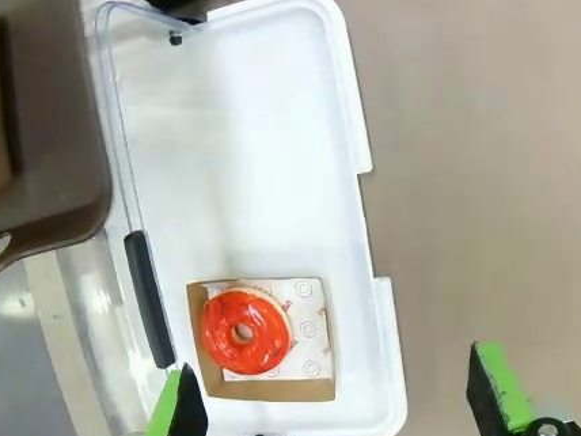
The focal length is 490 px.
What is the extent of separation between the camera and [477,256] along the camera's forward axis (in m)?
0.46

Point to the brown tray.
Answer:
[34, 136]

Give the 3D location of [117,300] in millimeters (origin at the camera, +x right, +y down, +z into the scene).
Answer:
(-183, 87, 494)

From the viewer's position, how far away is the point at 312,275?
0.47 metres

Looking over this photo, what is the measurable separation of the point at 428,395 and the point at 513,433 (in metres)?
0.42

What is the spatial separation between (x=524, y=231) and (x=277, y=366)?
0.911 feet

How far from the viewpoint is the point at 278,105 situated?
1.471ft

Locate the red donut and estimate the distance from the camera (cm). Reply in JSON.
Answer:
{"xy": [243, 329], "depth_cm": 46.5}

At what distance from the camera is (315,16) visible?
1.417 feet

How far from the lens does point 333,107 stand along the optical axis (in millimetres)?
442

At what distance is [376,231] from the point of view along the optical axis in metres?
0.46

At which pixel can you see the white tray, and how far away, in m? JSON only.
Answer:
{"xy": [251, 122], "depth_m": 0.455}

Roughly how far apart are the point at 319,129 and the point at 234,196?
0.10 m

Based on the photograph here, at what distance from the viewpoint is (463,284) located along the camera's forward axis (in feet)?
1.52

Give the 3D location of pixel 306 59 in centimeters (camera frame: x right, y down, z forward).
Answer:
(1.5, -14.6, 43.8)

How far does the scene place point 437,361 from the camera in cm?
47.7

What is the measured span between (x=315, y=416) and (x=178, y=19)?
0.42 meters
